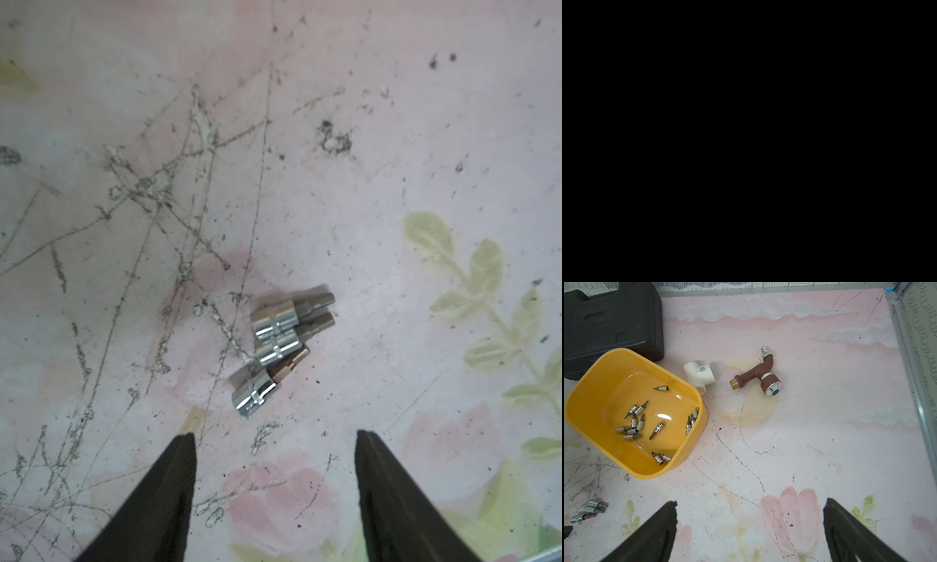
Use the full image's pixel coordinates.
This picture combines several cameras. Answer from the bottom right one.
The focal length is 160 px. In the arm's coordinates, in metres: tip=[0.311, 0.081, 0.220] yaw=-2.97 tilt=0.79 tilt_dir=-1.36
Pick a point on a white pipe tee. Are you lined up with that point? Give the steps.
White pipe tee: at (699, 375)
Going straight down, the gripper lands at: (753, 486)
Error right in the picture ≈ -0.108 m
Error up in the picture ≈ 0.195 m
Picture right, in the arm's axes = (cos(yaw), sin(yaw)) = (cos(-2.97), sin(-2.97)) = (-0.985, -0.171)
Picture up, in the arm's axes = (-sin(yaw), cos(yaw)) = (0.171, -0.985)
Move = error right × picture right + error up × picture up = -0.108 × (-0.985, -0.171) + 0.195 × (0.171, -0.985) = (0.140, -0.174) m
Target = tip + move = (0.311, 0.081) + (0.140, -0.174) = (0.451, -0.093) m
Distance to move = √(0.140² + (-0.174)²) = 0.223 m
Lined up (within 0.02 m)? 0.223 ≥ 0.02, so no
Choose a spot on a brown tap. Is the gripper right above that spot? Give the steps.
Brown tap: at (759, 375)
Going straight down, the gripper lands at: (753, 486)
Error right in the picture ≈ 0.012 m
Error up in the picture ≈ 0.201 m
Picture right, in the arm's axes = (cos(yaw), sin(yaw)) = (cos(-2.97), sin(-2.97)) = (-0.985, -0.171)
Picture up, in the arm's axes = (-sin(yaw), cos(yaw)) = (0.171, -0.985)
Move = error right × picture right + error up × picture up = 0.012 × (-0.985, -0.171) + 0.201 × (0.171, -0.985) = (0.023, -0.200) m
Target = tip + move = (0.311, 0.081) + (0.023, -0.200) = (0.334, -0.119) m
Distance to move = √(0.023² + (-0.200)²) = 0.201 m
Lined up (within 0.02 m)? 0.201 ≥ 0.02, so no
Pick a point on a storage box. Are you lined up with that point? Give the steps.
Storage box: at (599, 379)
Going straight down, the gripper lands at: (753, 486)
Error right in the picture ≈ -0.312 m
Error up in the picture ≈ 0.187 m
Picture right, in the arm's axes = (cos(yaw), sin(yaw)) = (cos(-2.97), sin(-2.97)) = (-0.985, -0.171)
Picture up, in the arm's axes = (-sin(yaw), cos(yaw)) = (0.171, -0.985)
Move = error right × picture right + error up × picture up = -0.312 × (-0.985, -0.171) + 0.187 × (0.171, -0.985) = (0.339, -0.131) m
Target = tip + move = (0.311, 0.081) + (0.339, -0.131) = (0.650, -0.050) m
Distance to move = √(0.339² + (-0.131)²) = 0.363 m
Lined up (within 0.02 m)? 0.363 ≥ 0.02, so no
